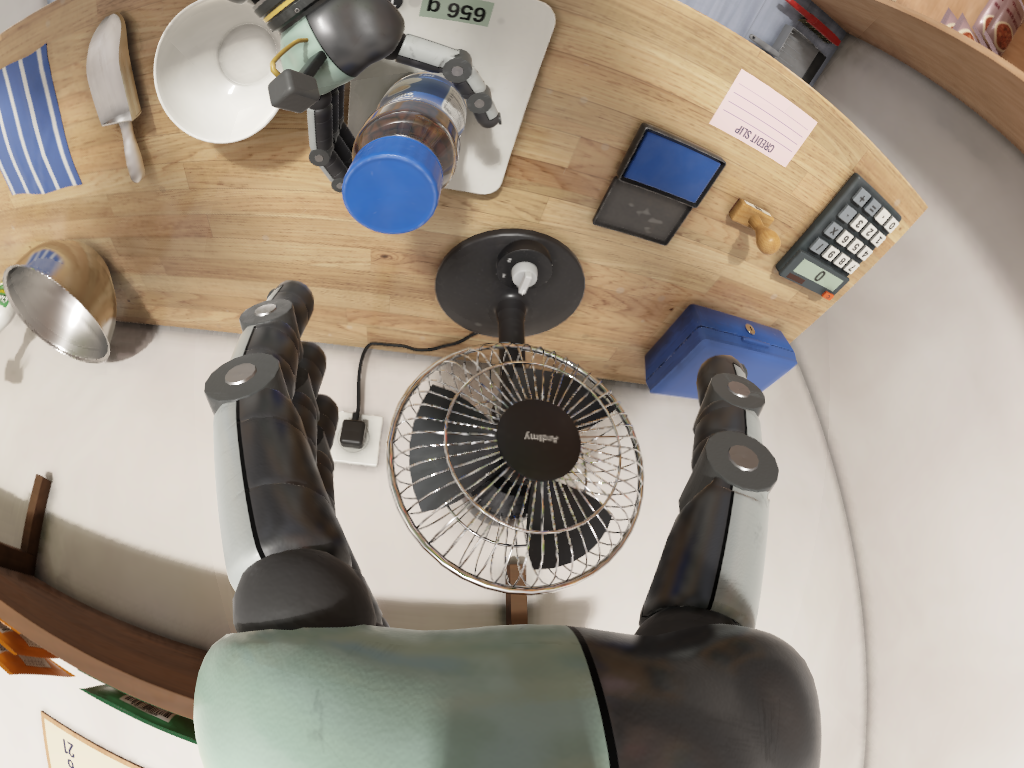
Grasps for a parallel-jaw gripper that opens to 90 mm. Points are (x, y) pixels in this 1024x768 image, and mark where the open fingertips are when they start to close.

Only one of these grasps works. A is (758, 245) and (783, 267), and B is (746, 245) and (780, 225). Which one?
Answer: B

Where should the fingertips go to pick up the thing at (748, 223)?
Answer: [[749, 251], [775, 212]]

